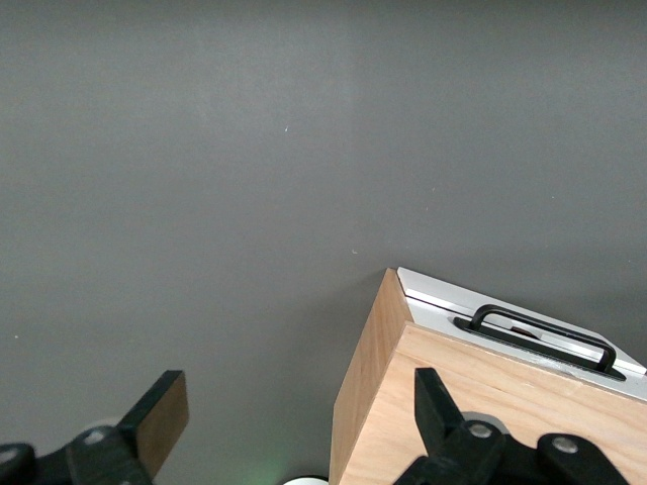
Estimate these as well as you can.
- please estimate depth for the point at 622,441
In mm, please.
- ~405 mm.
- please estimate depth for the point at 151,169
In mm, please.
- ~585 mm.
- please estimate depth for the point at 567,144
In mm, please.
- ~541 mm.
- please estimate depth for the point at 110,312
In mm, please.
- ~643 mm.
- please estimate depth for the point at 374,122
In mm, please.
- ~550 mm.
